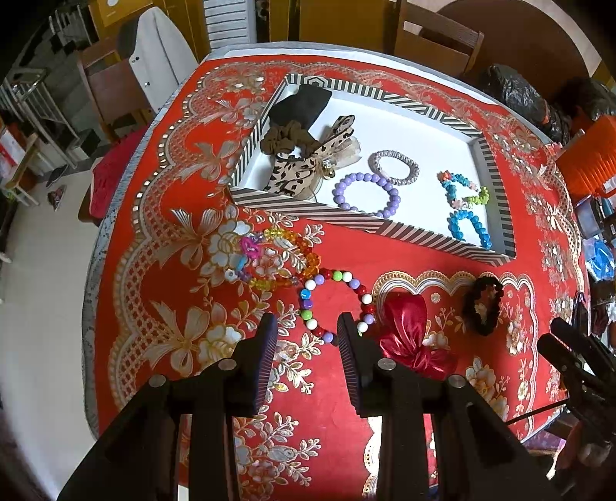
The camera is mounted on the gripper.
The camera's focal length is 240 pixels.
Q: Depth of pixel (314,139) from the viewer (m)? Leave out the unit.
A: 0.247
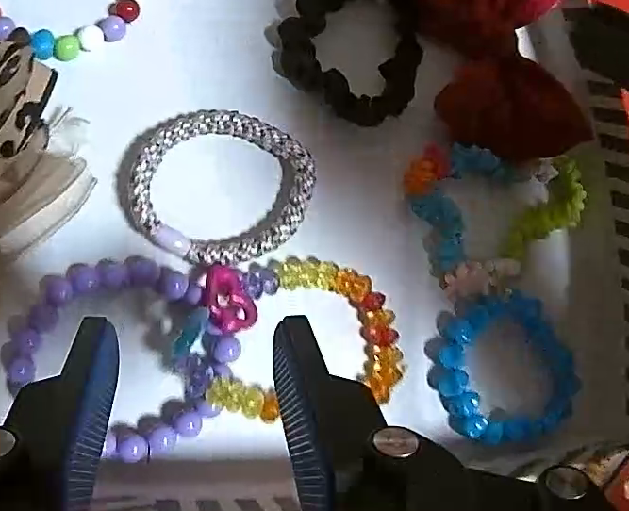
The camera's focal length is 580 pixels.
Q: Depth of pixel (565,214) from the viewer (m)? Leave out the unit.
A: 0.228
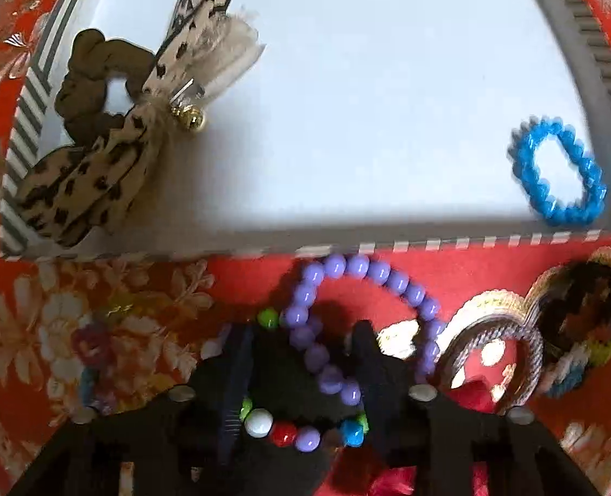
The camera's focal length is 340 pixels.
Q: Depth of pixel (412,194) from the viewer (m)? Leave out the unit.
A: 0.139
